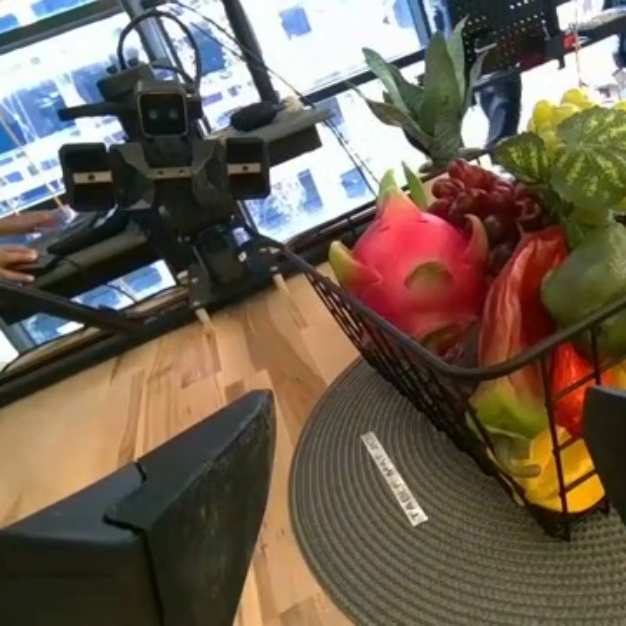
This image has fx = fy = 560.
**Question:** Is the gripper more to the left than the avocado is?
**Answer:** Yes.

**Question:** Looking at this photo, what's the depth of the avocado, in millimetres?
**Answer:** About 251 mm.

